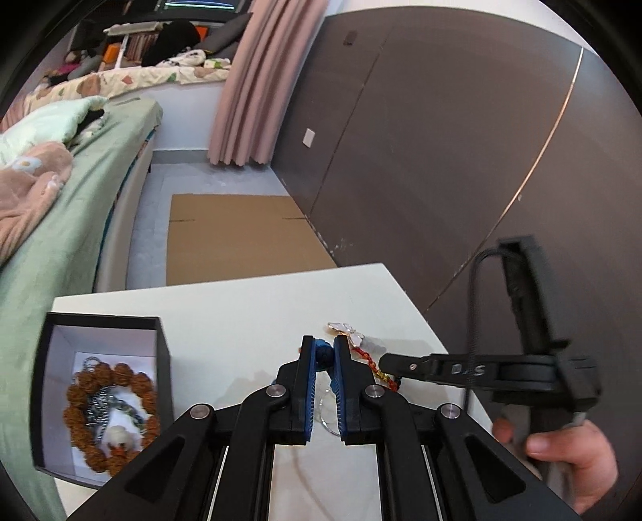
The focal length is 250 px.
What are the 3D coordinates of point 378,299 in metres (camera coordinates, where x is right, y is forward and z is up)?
(0.071, 0.308, -0.027)

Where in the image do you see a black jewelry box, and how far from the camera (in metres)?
(160, 352), 0.131 metres

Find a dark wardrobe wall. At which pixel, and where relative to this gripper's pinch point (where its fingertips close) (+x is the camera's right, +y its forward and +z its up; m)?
[441, 160], offset (0.336, 0.455, 0.371)

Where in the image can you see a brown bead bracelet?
[80, 400]

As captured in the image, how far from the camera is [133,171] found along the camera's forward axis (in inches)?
24.81

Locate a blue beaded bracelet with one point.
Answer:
(323, 354)

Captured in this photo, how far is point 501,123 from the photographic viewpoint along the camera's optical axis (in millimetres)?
403

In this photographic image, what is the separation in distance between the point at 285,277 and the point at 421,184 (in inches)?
22.71

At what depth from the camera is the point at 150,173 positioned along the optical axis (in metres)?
1.093

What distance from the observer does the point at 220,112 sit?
3.427 feet

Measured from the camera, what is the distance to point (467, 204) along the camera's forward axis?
54.4 centimetres

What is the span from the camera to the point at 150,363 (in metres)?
0.157

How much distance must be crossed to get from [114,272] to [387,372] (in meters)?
0.582

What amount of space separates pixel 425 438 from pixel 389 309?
9.75 inches

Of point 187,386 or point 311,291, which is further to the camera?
point 311,291

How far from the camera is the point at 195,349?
0.186 meters

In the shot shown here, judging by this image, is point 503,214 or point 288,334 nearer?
point 288,334

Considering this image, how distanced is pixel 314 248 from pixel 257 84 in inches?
38.71

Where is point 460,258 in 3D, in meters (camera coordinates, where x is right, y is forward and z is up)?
(0.364, 0.585, 0.055)

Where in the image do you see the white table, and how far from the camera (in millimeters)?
[248,320], 226 millimeters

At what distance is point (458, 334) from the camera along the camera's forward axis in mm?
603

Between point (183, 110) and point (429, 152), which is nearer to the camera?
point (429, 152)
